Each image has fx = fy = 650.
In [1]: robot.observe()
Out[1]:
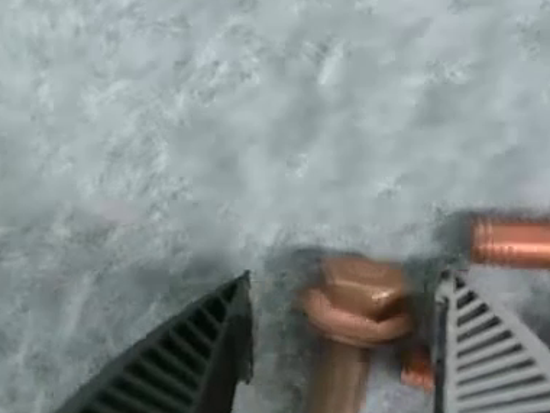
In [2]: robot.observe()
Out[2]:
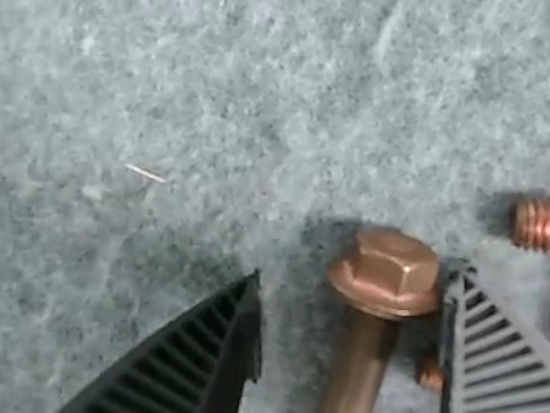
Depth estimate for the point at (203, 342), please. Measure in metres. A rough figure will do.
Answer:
I'd estimate 0.11 metres.
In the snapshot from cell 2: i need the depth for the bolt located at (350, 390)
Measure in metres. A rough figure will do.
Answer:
I'd say 0.12 metres.
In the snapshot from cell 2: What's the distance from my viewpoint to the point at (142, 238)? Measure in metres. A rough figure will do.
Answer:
Roughly 0.12 metres from the viewpoint.
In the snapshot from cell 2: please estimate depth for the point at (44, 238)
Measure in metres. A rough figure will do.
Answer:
Roughly 0.12 metres from the viewpoint.
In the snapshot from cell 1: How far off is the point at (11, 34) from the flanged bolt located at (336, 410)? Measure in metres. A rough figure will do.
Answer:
Looks like 0.10 metres.
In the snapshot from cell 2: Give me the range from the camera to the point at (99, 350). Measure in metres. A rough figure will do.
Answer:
Depth: 0.13 metres.
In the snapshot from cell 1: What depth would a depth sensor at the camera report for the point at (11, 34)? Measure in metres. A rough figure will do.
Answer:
0.13 metres from the camera.
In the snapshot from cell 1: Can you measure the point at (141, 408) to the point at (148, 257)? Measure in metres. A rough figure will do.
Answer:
It's about 0.04 metres.
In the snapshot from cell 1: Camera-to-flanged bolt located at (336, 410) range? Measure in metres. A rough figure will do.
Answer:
Close to 0.13 metres.
